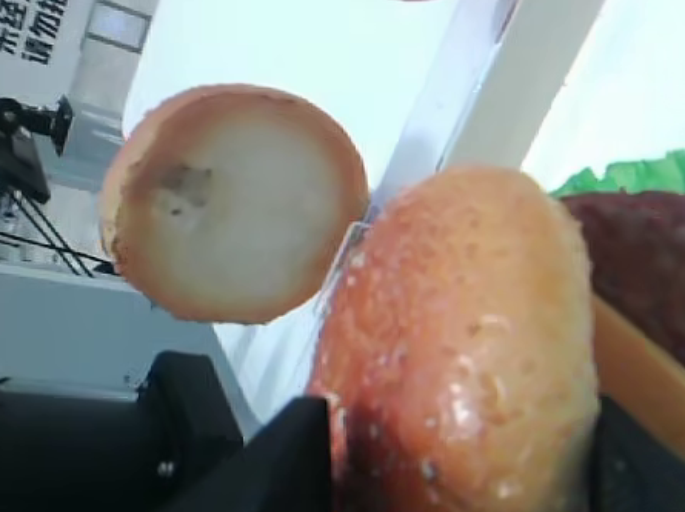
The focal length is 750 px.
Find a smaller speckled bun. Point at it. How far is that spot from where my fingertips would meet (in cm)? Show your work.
Where the fingertips would meet: pixel (449, 443), depth ≈ 12.2 cm
Smaller speckled bun: pixel (234, 194), depth ≈ 27.0 cm
Forward = object depth − fingertip depth = 27.0 − 12.2 = 14.8 cm
Right of the fingertips ≈ -7.8 cm
Down from the fingertips ≈ -5.9 cm
Total distance = √(forward² + right² + down²) = √(14.8² + (-7.8)² + (-5.9)²) = 17.7 cm
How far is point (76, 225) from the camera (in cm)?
299.0
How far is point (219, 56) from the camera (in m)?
0.483
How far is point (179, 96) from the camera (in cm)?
25.7
